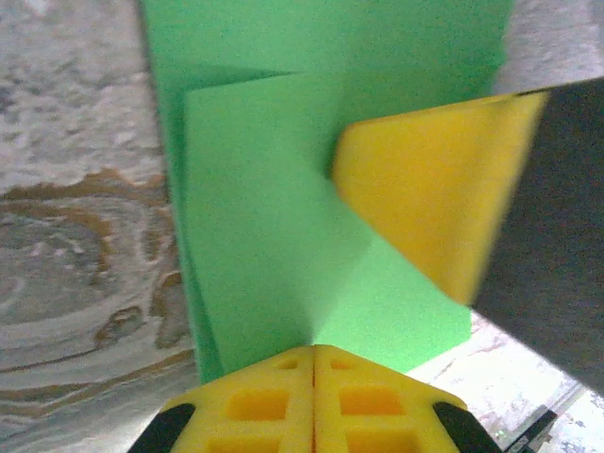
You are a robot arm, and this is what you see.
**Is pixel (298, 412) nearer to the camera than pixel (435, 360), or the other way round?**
Pixel (298, 412).

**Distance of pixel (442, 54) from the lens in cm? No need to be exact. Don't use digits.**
Nine centimetres.

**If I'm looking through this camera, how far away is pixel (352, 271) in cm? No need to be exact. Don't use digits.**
Ten centimetres.

